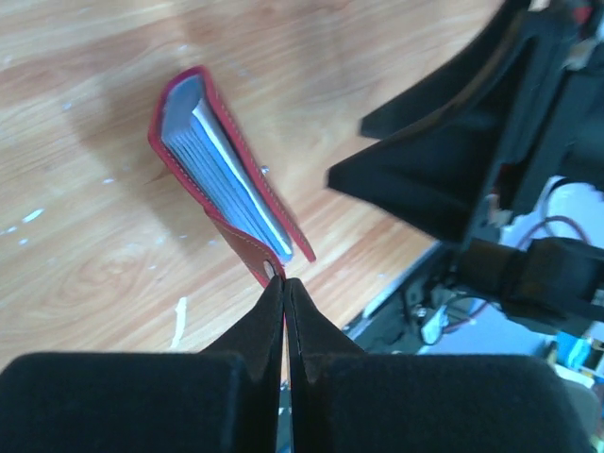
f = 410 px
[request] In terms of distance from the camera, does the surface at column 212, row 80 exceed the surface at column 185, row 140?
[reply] yes
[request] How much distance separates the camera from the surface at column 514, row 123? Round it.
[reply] Somewhere near 16 cm.
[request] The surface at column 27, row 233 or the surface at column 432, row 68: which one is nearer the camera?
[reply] the surface at column 27, row 233
